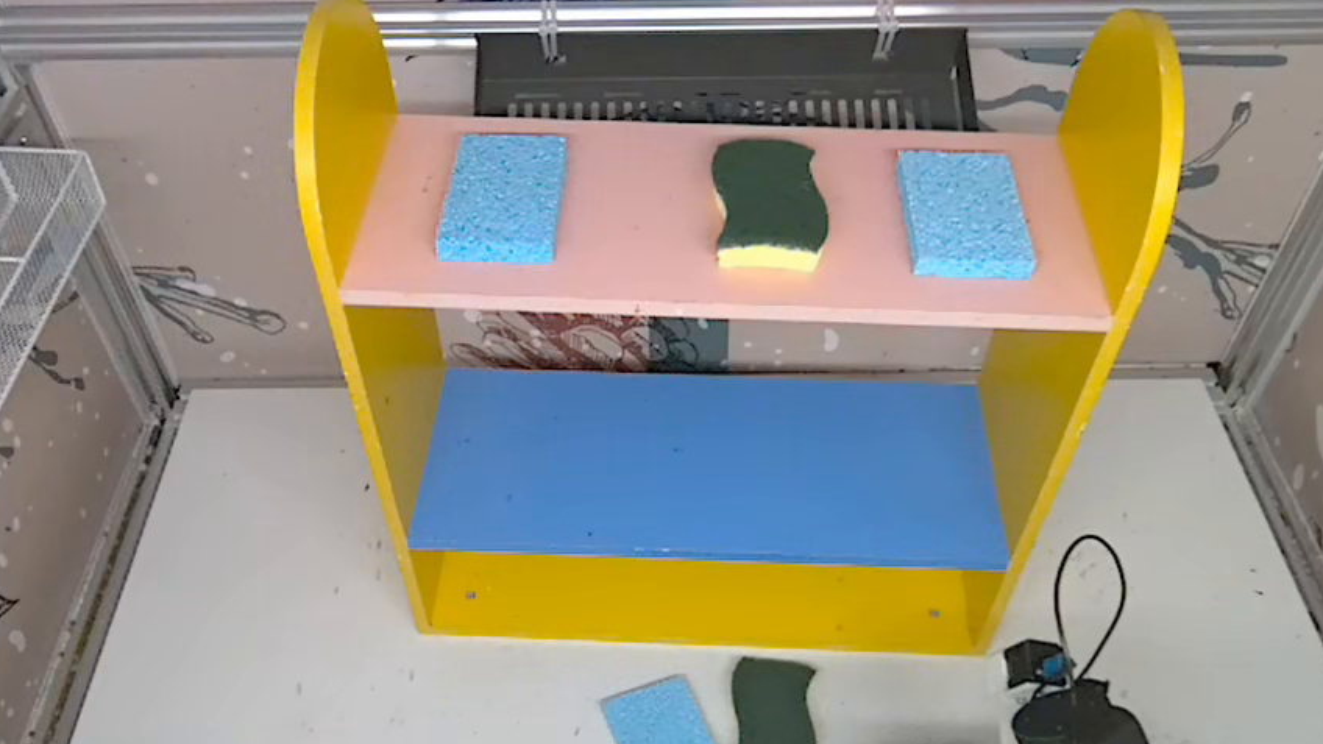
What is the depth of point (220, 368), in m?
1.260
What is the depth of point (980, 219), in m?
0.749
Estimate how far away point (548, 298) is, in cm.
72.3
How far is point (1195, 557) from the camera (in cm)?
108.2
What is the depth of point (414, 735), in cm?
97.3
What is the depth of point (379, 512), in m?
0.901
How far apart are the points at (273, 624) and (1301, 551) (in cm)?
100.9
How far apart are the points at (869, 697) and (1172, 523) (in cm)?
37.6
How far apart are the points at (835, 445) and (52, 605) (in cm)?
76.9
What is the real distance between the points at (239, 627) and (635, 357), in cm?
50.1
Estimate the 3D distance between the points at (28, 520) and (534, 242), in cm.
61.0
